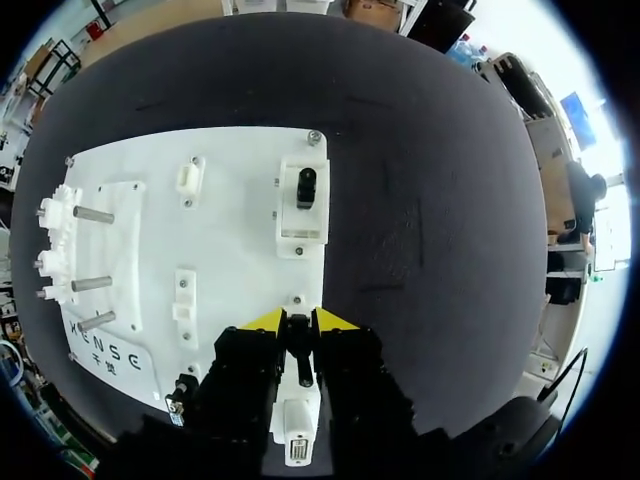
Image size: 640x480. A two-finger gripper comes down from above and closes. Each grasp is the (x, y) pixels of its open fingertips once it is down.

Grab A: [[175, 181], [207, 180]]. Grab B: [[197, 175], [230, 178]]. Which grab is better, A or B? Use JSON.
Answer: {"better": "A", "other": "finger_hits_object"}

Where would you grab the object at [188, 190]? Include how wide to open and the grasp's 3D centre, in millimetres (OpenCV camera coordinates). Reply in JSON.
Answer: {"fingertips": [[172, 179], [212, 182]], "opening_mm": 34, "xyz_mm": [-81, -37, 128]}

